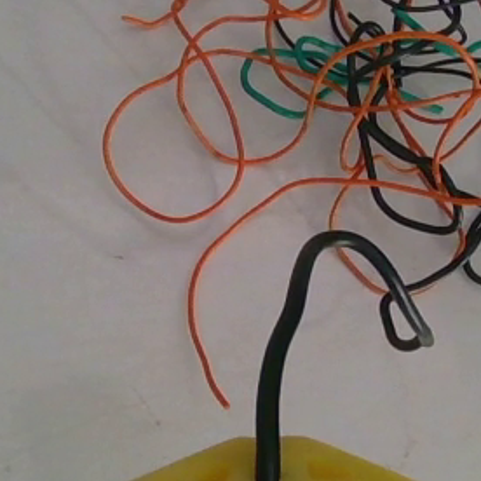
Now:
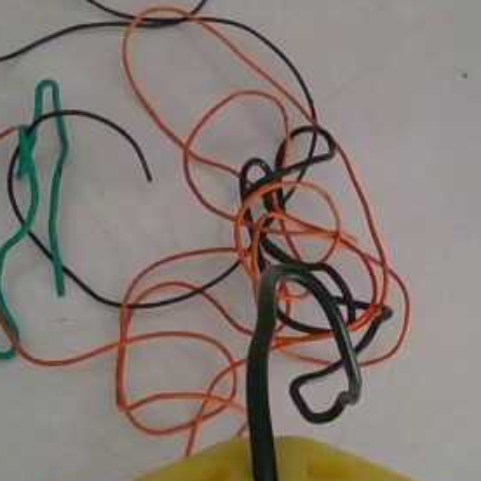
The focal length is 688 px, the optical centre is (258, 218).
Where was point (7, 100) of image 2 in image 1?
[92, 3]
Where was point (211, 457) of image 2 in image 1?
on the gripper
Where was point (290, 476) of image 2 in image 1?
on the gripper
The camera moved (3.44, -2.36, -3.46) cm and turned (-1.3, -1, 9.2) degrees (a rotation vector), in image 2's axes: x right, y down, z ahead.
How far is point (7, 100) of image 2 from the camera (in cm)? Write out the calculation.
Same point in image 1: (92, 3)
Lens distortion: small
Corrected for the turn = (92, 3) rotated by (1.3, 1, -9.2) degrees = (70, 15)
Parallax in y = 15 - 100 = -85 px
Pixels from centre = 15 - 218 = -203 px
Depth = (focal length * move down - pixels from centre * move ahead) / parallax = (688 * (-2.36) - (-203) * (-3.46)) / (-85) = (-1623.68 - 702.38) / (-85) = -2326.06 / (-85) = 27.4 cm
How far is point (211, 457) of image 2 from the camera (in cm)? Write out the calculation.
Same point in image 1: it moves with the camera, so can't triangulate
Depth by eye ~ 8.4 cm
